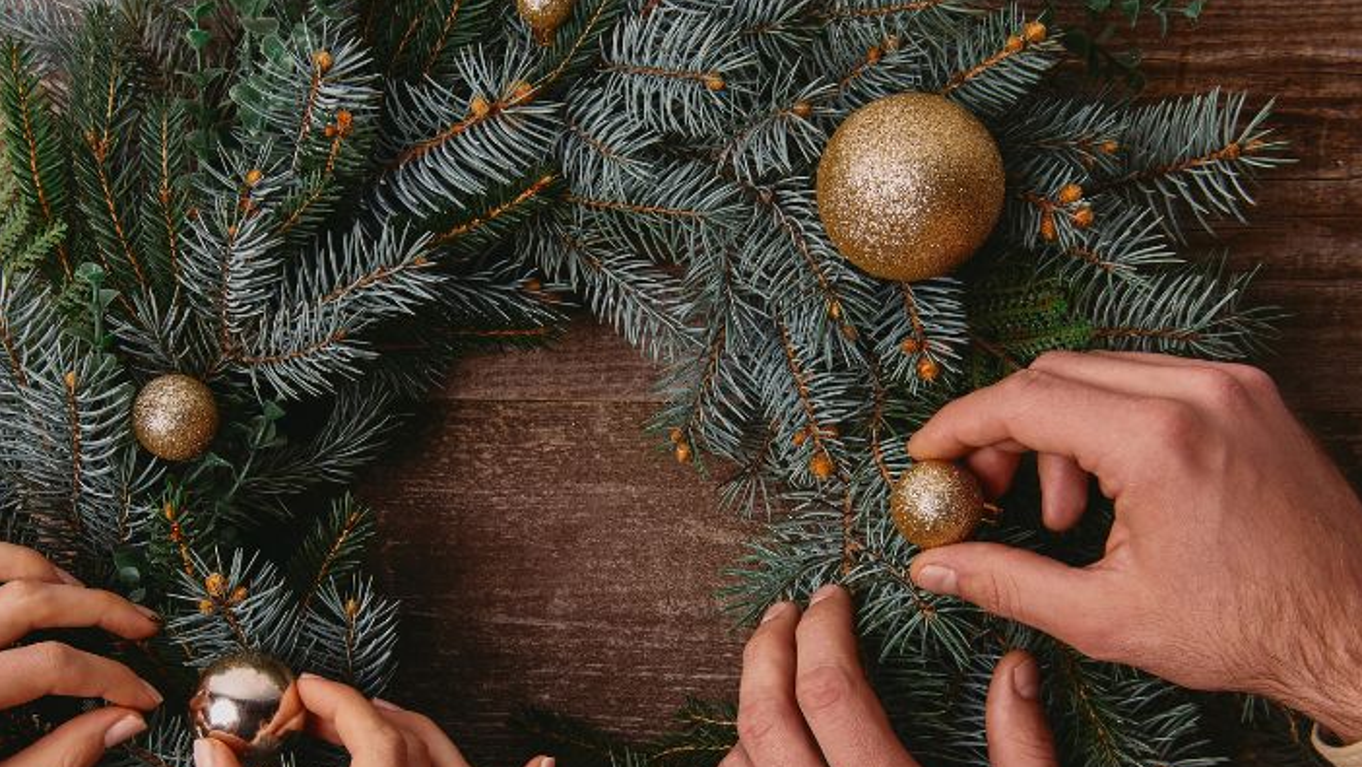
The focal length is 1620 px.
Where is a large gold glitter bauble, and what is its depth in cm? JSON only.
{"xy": [908, 187], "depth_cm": 49.3}
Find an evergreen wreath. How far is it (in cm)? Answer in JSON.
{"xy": [429, 241], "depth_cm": 53.8}
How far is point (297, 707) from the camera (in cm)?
50.8
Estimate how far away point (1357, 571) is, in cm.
50.2
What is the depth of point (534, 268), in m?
0.59
